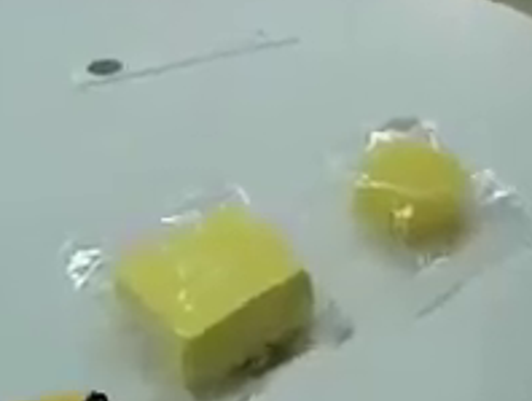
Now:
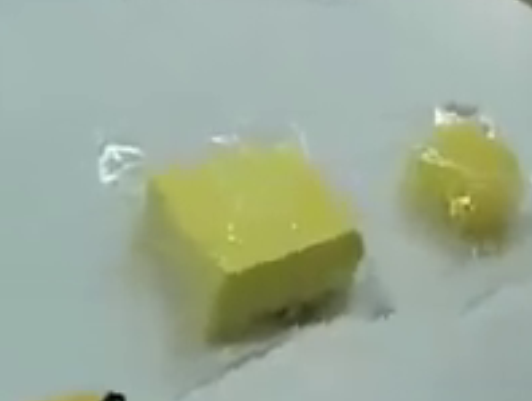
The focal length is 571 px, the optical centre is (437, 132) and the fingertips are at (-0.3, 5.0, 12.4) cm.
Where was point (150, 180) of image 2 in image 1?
[115, 273]
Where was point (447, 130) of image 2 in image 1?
[380, 152]
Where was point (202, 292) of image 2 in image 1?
[174, 359]
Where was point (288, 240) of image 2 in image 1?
[235, 298]
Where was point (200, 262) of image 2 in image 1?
[167, 334]
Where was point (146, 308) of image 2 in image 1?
[129, 383]
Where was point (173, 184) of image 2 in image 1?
[133, 271]
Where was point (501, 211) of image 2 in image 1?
[451, 209]
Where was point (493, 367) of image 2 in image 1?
[458, 364]
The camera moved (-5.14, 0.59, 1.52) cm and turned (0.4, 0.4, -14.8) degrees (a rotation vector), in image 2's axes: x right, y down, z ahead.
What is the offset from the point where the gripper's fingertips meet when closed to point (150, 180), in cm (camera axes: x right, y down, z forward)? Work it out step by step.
Same point in image 1: (115, 273)
Lens distortion: too large to triangulate
Depth by eye ~ 23.1 cm
Right of the camera ~ -12.8 cm
Down from the camera ~ 2.1 cm
From the fingertips = (right, down, depth) - fingertips = (-12.8, 2.1, 23.1) - (-0.3, 5.0, 12.4) = (-12.5, -2.9, 10.7) cm
Would the fingertips close on that exact spot? no
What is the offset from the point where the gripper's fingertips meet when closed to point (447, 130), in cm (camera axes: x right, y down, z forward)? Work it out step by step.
Same point in image 1: (380, 152)
Lens distortion: small
With the camera's turn undone = (380, 152) rotated by (-0.4, -0.4, 14.8) degrees = (372, 140)
Disparity in x = 372 - 447 = -75 px
Pixels from centre = 372 - 437 = -65 px
Depth = (focal length * move right - pixels from centre * move ahead) / disparity = (571 * (-5.14) - (-65) * 1.52) / (-75) = (-2934.94 - (-98.8)) / (-75) = -2836.14 / (-75) = 37.8 cm
Right of the camera = (x - centre x) * depth / focal length = (447 - 437) * 37.8 / 571 = 0.7 cm
Down from the camera = (y - centre y) * depth / focal length = (130 - 132) * 37.8 / 571 = -0.1 cm
From the fingertips = (right, down, depth) - fingertips = (0.7, -0.1, 37.8) - (-0.3, 5.0, 12.4) = (1.0, -5.1, 25.4) cm
Would the fingertips close on that exact spot? no
